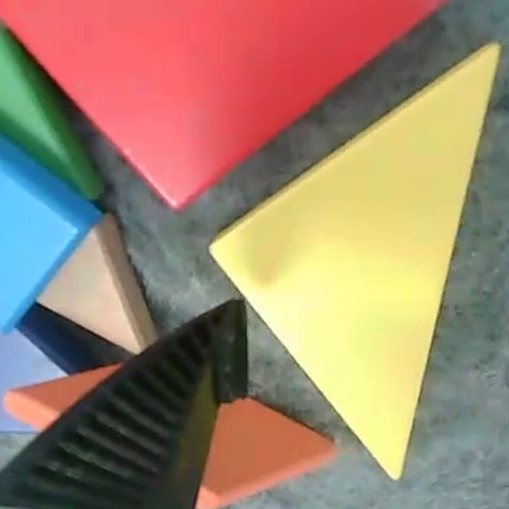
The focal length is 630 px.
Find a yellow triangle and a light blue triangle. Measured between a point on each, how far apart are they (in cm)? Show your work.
Yellow triangle: at (341, 257), depth ≈ 13.3 cm
Light blue triangle: at (27, 220), depth ≈ 12.2 cm
Difference in the image plane ≈ 6.2 cm
Depth difference = 13.3 − 12.2 = 1.1 cm
Straight-line distance = √(difference in the image plane² + depth difference²) = √(6.2² + 1.1²) = 6.3 cm
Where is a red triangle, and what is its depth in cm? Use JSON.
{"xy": [191, 53], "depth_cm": 12.0}
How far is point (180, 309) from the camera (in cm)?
14.5
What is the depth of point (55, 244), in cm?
12.3
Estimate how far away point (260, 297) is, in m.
0.137
